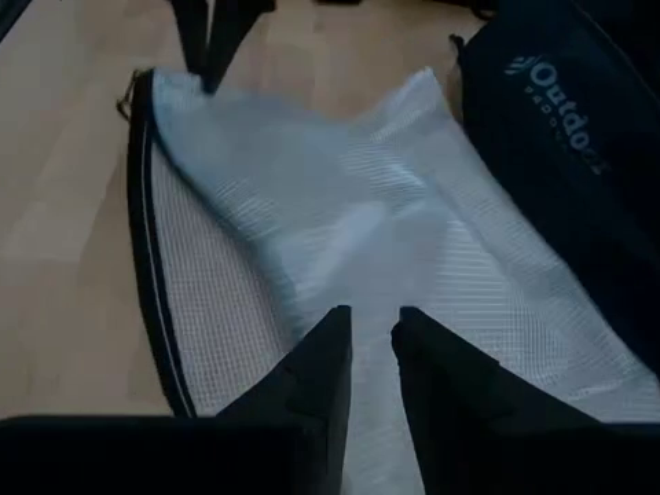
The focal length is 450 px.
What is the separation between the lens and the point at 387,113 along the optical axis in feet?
1.181

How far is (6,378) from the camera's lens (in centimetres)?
21.4

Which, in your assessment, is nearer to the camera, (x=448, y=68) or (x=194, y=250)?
(x=194, y=250)

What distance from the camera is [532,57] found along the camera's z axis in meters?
0.320

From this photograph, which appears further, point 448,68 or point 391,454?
point 448,68

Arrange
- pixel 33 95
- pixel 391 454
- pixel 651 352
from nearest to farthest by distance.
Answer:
pixel 391 454, pixel 651 352, pixel 33 95

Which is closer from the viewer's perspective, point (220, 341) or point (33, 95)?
point (220, 341)

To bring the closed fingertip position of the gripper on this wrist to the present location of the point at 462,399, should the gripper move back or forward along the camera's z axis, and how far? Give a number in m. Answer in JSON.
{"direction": "back", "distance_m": 0.046}

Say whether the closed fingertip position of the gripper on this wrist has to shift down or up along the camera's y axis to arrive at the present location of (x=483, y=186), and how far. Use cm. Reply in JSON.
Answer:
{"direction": "up", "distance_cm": 6.4}

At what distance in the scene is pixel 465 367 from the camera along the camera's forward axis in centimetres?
7.2

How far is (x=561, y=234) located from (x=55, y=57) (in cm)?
40.4

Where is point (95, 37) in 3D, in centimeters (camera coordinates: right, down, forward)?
(-19.7, -17.6, 37.2)

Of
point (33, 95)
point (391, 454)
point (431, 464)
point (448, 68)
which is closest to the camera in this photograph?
point (431, 464)

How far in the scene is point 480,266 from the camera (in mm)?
276

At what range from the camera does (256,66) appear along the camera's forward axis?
38.2cm

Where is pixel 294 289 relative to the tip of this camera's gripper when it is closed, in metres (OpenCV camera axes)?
(-0.030, 0.004, 0.140)

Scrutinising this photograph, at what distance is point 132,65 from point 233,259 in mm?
204

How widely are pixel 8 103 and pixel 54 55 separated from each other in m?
0.063

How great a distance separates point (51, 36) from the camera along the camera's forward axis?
365 millimetres

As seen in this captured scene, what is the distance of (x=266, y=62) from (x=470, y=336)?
0.284 metres

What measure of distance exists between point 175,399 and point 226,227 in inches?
4.17

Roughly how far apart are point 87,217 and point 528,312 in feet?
0.900

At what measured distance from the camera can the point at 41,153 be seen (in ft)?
0.970

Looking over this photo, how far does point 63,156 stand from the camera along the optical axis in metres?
0.297

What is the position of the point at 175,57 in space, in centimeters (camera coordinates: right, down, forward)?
(-13.0, -15.9, 37.2)

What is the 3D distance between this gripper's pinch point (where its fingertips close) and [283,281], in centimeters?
14.7

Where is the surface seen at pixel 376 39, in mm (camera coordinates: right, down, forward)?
(45, -203, 434)
